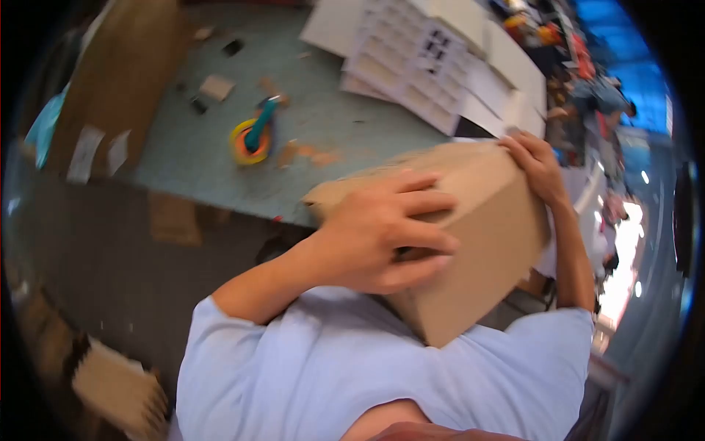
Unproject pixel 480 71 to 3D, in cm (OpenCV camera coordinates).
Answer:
(55.5, -61.4, 66.4)

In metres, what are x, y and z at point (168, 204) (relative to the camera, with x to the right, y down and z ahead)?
(-0.717, -0.058, 0.689)

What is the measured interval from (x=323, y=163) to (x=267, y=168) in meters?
0.16

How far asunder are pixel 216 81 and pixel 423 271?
0.66m

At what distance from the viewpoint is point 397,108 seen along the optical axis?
0.62 meters

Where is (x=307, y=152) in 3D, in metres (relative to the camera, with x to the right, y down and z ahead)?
(-0.112, -0.185, 0.604)

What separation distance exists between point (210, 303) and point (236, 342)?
8.4 centimetres

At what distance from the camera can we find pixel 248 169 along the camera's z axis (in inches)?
21.72

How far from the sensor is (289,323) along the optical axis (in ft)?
0.80

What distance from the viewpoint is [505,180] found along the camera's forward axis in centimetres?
25.0

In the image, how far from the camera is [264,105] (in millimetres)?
473

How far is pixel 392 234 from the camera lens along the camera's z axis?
17.9cm

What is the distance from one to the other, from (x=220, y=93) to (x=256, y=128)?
168 millimetres

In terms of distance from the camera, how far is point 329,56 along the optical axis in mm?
535

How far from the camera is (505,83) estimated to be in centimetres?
70.5

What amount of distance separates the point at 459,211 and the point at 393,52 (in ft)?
1.82

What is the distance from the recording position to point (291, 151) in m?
0.59

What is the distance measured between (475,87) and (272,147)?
797mm
